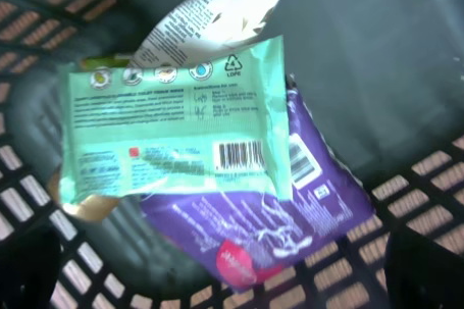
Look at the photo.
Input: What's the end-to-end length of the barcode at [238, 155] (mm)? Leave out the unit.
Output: 25
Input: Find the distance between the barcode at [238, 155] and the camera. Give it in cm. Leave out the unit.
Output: 17.6
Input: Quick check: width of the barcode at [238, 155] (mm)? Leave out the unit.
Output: 15
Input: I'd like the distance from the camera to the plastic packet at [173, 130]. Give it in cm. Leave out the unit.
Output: 17.8
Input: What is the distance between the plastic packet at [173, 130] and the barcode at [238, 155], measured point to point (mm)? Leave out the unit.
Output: 37
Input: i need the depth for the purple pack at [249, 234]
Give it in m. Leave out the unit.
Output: 0.220
